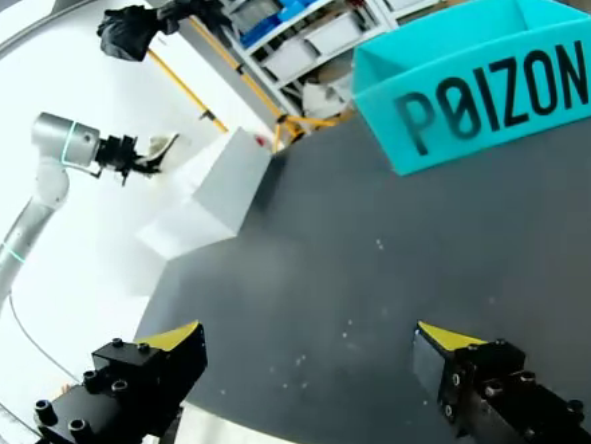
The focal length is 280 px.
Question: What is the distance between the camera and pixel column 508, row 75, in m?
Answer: 0.248 m

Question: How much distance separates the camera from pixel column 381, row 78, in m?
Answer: 0.560 m

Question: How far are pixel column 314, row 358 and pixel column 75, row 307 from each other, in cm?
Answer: 156.0 cm

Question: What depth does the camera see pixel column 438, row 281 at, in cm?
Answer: 28.2 cm

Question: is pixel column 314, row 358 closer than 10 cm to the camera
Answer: no

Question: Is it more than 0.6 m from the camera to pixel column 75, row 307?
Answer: yes

